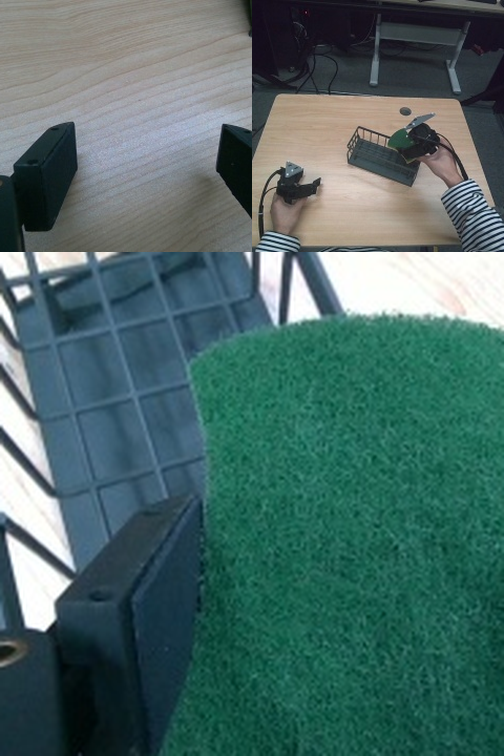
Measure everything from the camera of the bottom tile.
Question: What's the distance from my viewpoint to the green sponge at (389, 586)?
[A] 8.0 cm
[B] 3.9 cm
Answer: A

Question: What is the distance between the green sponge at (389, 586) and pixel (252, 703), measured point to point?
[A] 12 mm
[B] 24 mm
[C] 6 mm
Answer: B

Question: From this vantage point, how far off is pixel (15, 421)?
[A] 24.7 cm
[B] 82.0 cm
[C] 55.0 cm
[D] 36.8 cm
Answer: A

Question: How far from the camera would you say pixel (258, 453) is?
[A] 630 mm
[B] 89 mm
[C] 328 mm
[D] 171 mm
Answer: B

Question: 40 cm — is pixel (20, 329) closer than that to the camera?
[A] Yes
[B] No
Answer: A

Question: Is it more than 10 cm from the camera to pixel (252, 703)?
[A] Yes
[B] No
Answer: B

